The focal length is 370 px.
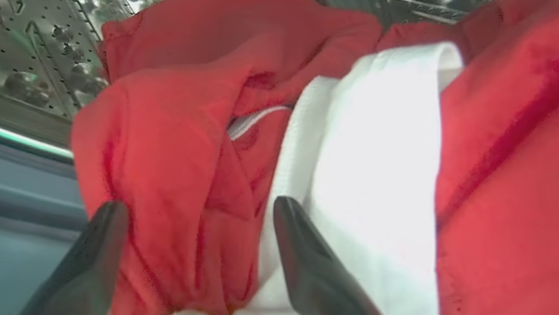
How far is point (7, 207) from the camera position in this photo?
11.3 centimetres

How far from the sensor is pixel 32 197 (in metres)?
0.121

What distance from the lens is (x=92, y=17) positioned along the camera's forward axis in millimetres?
269

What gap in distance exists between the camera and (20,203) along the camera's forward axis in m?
0.117

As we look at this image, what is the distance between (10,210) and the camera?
0.113 metres

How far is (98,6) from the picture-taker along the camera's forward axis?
10.98 inches

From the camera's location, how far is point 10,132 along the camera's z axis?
124 mm
